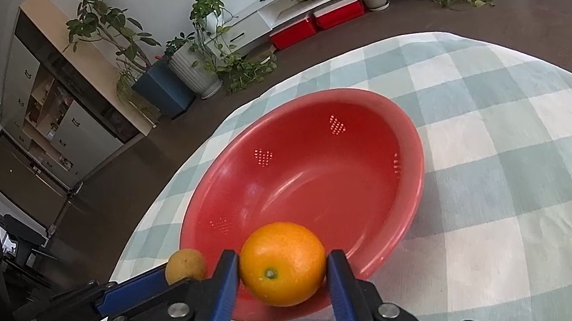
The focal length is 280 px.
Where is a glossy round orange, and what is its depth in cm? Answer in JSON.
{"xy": [282, 258], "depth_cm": 10.8}
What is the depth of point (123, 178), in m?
2.567
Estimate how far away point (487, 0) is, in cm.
99.4
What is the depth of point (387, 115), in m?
0.178
